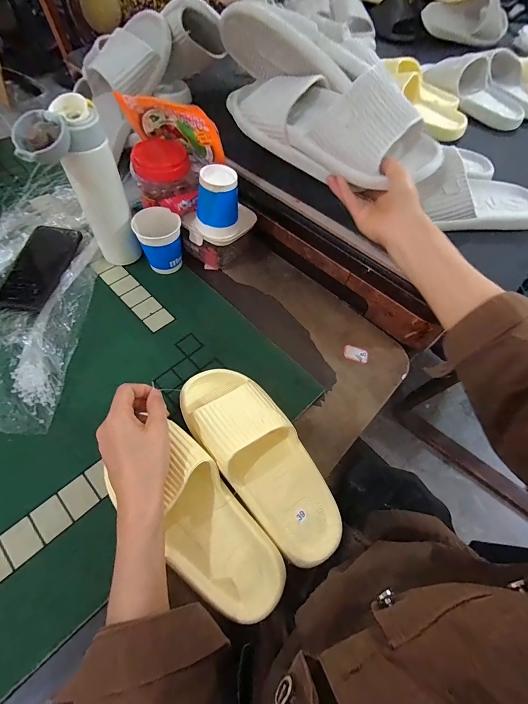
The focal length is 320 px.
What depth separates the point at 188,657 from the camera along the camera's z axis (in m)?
0.249

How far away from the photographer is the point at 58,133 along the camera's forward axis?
35.6 cm

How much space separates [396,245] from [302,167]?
0.202 metres

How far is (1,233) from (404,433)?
123.4 cm

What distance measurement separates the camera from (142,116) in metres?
0.475

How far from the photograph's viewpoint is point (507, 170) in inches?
24.92

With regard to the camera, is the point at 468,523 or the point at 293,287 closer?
the point at 293,287

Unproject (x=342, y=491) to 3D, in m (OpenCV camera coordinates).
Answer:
(0.108, 0.191, 0.439)

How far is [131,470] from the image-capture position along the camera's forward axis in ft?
0.952

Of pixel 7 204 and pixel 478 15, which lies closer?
pixel 7 204

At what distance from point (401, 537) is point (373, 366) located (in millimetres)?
224

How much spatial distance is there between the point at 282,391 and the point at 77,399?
0.266m

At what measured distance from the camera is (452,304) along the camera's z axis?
0.349m

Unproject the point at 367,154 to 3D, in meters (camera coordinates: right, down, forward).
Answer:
(0.130, -0.248, 0.402)

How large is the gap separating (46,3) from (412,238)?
1.684 m

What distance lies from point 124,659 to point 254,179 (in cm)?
59.9

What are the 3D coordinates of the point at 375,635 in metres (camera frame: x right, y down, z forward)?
(0.076, 0.194, 0.219)

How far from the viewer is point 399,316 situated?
487 mm

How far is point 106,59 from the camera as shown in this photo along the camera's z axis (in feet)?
1.624

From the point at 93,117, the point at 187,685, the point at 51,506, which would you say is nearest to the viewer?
the point at 187,685

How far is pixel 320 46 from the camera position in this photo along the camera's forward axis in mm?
465

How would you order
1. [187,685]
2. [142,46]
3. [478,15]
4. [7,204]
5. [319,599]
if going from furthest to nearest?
[478,15] > [7,204] > [142,46] > [319,599] > [187,685]
